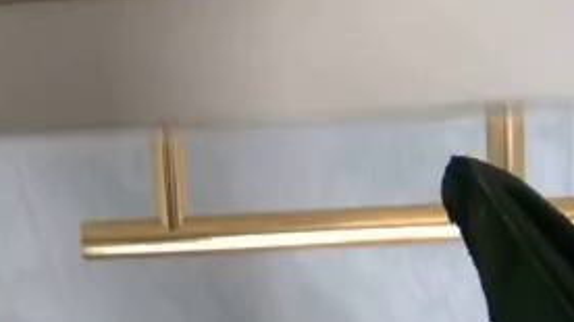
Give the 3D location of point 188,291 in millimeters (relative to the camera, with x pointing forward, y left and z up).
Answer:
(637, 94, -125)

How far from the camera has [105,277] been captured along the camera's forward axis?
633 millimetres

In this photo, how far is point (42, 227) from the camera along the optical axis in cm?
62.7

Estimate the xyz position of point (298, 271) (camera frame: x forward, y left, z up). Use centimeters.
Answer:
(65.0, -0.9, -10.4)

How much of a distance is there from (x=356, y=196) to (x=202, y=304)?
0.578 ft

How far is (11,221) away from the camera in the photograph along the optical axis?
0.625m

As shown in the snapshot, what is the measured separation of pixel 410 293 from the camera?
66.1 centimetres

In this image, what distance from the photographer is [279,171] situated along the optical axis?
65.0 cm

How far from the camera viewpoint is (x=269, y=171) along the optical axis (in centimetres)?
64.9

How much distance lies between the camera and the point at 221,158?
64.4 cm

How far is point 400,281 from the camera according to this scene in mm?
660

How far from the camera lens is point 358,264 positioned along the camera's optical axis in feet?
2.155

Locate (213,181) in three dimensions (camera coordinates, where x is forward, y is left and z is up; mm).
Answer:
(643, 71, -20)
